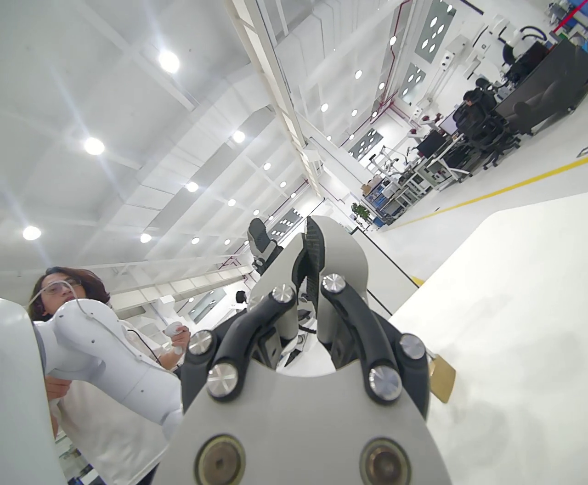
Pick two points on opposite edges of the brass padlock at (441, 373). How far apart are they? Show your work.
Real size ≈ 5.4 cm
Opposite edges: (440, 356), (444, 403)
Size in the image = √((444 - 440)² + (403 - 356)²) = 47 px
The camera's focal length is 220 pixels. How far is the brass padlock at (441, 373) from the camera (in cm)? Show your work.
Distance = focal length × real size / size in the image = 220 × 5.4 / 47 = 25.3 cm
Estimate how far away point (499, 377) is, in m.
0.216
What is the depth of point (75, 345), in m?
0.380
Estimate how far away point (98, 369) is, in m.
0.399
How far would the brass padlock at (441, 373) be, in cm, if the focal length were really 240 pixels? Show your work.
Distance = focal length × real size / size in the image = 240 × 5.4 / 47 = 27.6 cm
